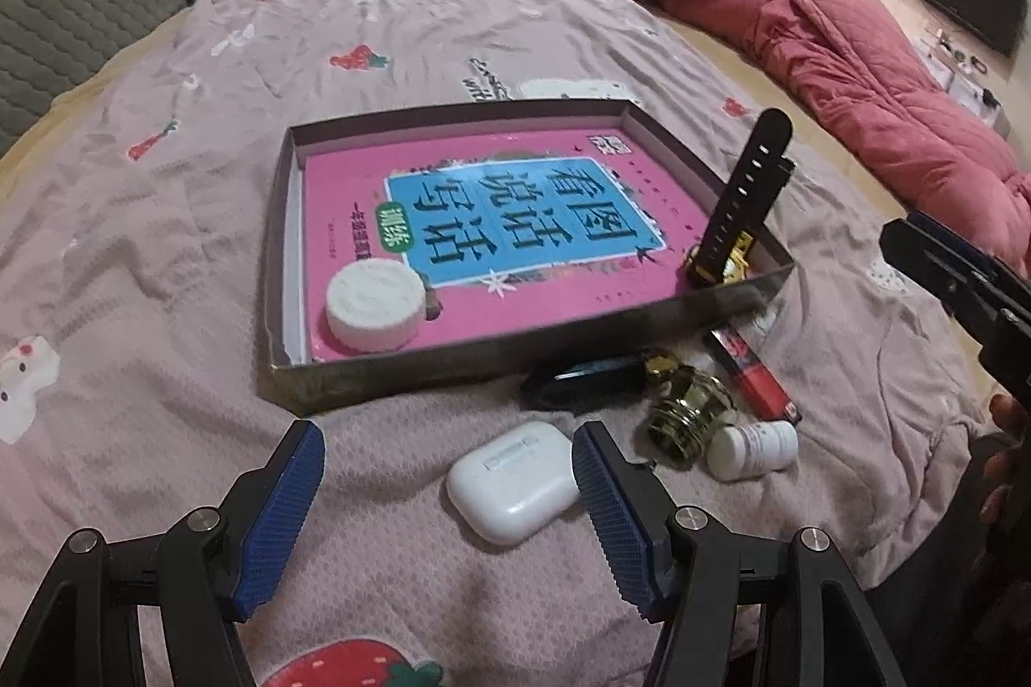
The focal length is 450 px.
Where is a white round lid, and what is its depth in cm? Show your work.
Pixel: (374, 304)
Edge pixels: (325, 305), (426, 305)
Apparent size = 426 − 325 = 101 px
Real size ≈ 4.9 cm
Depth = focal length × real size ÷ apparent size = 450 × 4.9 ÷ 101 = 21.8 cm
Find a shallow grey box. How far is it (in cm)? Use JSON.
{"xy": [385, 375], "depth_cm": 19.0}
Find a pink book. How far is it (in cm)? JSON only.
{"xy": [533, 284], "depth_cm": 24.7}
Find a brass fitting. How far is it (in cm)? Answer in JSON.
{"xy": [683, 419], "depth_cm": 18.3}
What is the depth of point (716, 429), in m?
0.184
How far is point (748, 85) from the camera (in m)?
0.578
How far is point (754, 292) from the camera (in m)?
0.225
